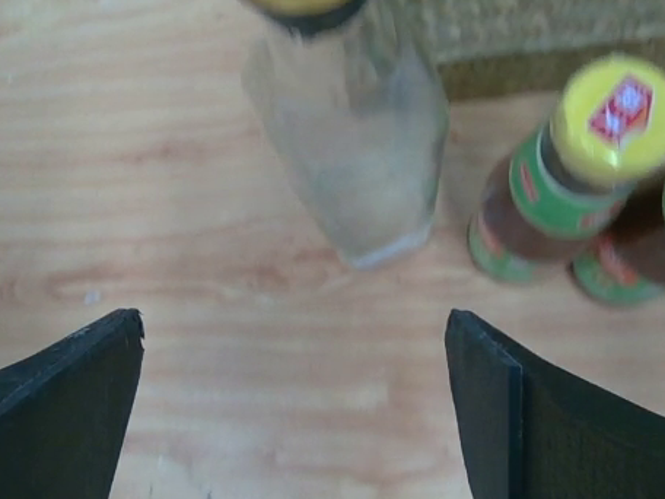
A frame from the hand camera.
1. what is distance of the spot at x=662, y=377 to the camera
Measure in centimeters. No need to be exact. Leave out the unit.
33
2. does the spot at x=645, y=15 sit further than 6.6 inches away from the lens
yes
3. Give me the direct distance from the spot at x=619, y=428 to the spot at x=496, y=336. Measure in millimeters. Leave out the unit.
46
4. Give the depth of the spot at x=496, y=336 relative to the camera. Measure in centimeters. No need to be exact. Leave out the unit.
13
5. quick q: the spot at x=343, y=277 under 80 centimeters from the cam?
yes
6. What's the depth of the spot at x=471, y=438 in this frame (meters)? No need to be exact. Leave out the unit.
0.13
